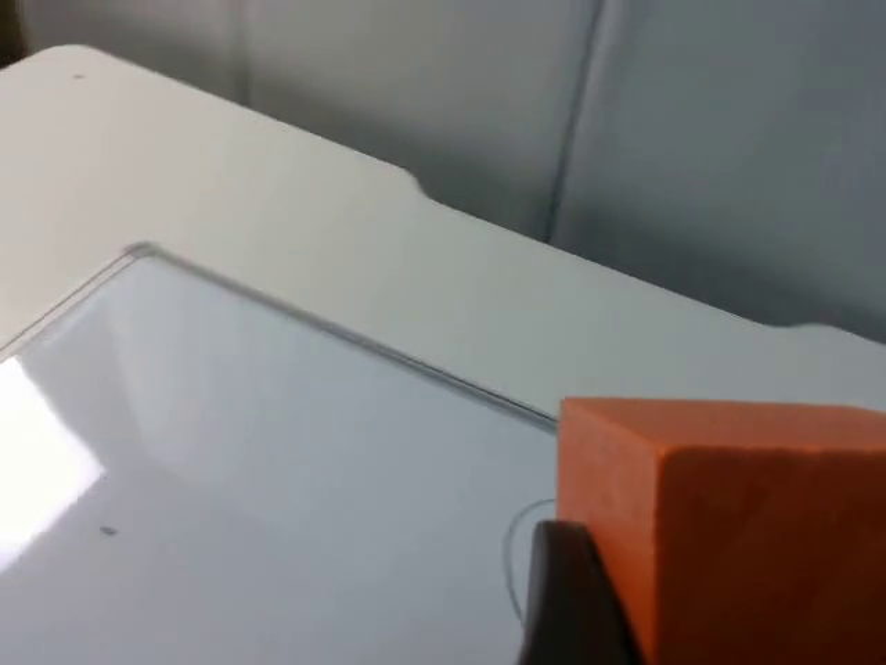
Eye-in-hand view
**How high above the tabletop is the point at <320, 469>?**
Roughly 0 millimeters

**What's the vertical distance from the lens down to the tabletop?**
Roughly 472 millimeters

